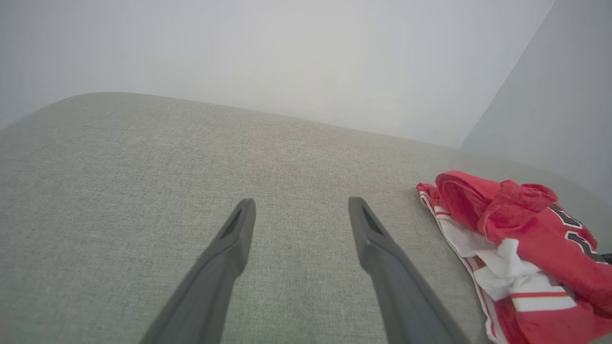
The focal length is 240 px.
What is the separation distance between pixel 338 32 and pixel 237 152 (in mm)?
409

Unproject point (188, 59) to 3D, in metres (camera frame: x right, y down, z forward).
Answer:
(-0.275, -0.243, 0.544)

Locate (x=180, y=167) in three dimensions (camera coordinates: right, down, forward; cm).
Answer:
(-13.5, 0.6, 24.9)

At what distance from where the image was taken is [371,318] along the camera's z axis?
0.17 meters

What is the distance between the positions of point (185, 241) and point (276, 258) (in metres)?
0.07

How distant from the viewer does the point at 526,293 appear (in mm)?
167

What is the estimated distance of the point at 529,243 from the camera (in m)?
0.19

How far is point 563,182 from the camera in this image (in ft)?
1.42

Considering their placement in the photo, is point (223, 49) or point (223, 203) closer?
point (223, 203)

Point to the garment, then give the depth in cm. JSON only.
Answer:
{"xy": [526, 248], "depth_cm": 18.6}

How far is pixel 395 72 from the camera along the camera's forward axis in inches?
23.09

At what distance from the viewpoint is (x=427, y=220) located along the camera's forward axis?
0.25 meters

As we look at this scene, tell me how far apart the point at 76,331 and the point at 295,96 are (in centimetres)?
56.4

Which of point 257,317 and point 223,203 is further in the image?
point 223,203

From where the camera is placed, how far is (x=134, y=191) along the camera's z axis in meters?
0.21

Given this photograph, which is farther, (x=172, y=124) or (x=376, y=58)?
(x=376, y=58)

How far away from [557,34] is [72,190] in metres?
0.92

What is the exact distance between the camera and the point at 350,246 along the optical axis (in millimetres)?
207
